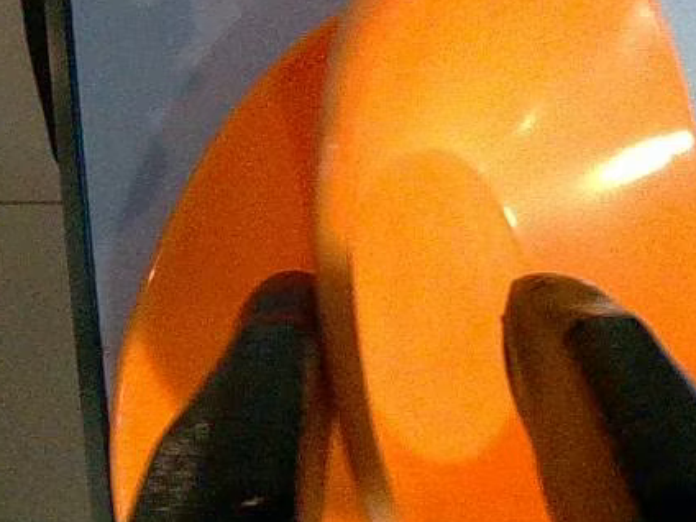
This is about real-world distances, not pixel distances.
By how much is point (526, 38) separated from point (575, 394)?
0.12 meters

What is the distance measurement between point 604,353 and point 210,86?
0.316ft

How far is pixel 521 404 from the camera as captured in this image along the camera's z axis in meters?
0.10

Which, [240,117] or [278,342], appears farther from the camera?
[240,117]

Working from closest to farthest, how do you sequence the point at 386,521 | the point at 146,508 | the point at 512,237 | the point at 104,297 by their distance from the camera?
the point at 146,508
the point at 386,521
the point at 104,297
the point at 512,237

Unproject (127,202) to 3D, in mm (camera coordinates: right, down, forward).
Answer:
(-40, -11, 123)

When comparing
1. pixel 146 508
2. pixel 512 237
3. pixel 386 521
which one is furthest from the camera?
pixel 512 237

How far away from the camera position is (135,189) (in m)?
0.12

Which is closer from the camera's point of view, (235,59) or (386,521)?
(386,521)

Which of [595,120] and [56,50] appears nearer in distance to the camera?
[56,50]

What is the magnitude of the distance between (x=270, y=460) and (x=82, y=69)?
91 millimetres

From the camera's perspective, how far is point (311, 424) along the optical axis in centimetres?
7.0

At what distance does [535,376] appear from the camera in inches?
3.47

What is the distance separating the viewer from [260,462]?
6.2 centimetres

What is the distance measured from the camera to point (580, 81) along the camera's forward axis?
186mm

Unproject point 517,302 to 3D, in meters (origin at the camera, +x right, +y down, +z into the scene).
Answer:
(0.025, 0.006, 0.096)

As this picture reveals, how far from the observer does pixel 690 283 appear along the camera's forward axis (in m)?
0.21

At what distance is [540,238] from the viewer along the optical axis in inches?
7.63

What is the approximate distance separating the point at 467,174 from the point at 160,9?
0.08 metres

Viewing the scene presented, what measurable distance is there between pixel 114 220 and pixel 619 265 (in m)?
0.15

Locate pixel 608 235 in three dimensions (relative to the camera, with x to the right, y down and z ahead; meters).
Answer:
(0.079, -0.008, 0.201)

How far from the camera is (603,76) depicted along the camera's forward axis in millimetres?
188

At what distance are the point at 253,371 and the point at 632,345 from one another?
0.135 ft
